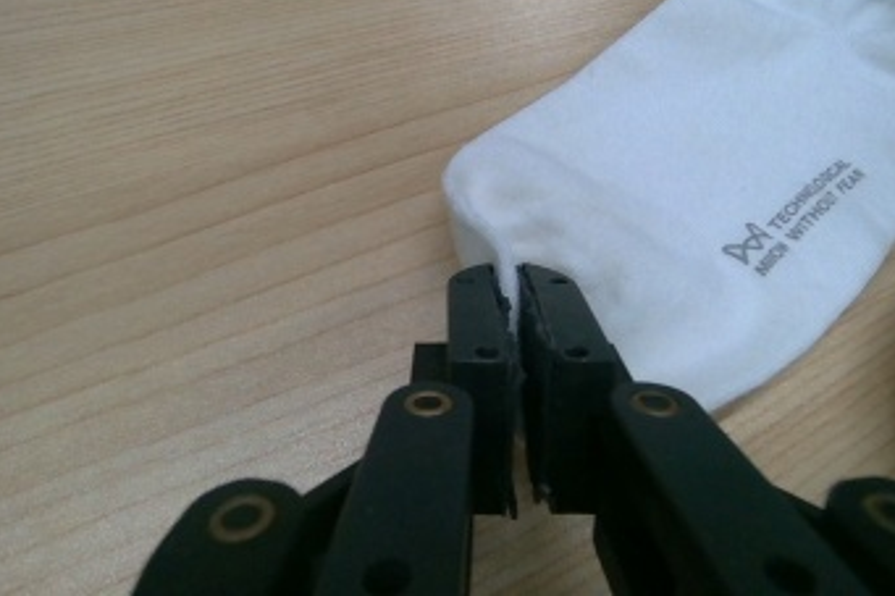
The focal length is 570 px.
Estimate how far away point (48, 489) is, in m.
0.103
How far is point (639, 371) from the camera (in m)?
0.096
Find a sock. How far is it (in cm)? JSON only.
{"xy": [715, 179], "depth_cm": 12.2}
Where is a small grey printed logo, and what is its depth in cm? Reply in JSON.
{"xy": [754, 245], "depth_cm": 11.1}
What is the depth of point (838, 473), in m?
0.107
